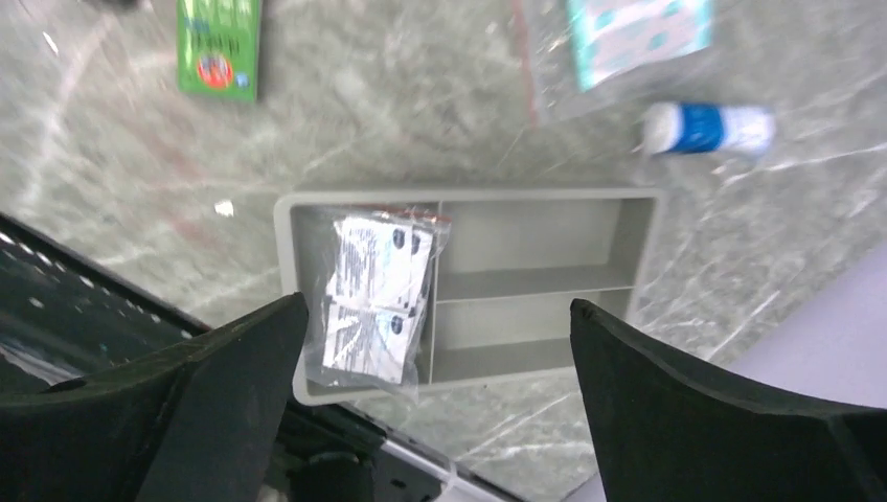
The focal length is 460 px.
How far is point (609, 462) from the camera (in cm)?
11.0
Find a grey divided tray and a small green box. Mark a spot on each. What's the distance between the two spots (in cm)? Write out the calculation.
Grey divided tray: at (546, 245), depth ≈ 32.2 cm
Small green box: at (217, 44), depth ≈ 20.7 cm
Offset across the image ≈ 19.8 cm
Depth offset = 32.2 − 20.7 = 11.5 cm
Distance = √(offset across the image² + depth offset²) = √(19.8² + 11.5²) = 22.9 cm
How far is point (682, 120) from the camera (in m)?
0.272
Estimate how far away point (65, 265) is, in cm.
25.2
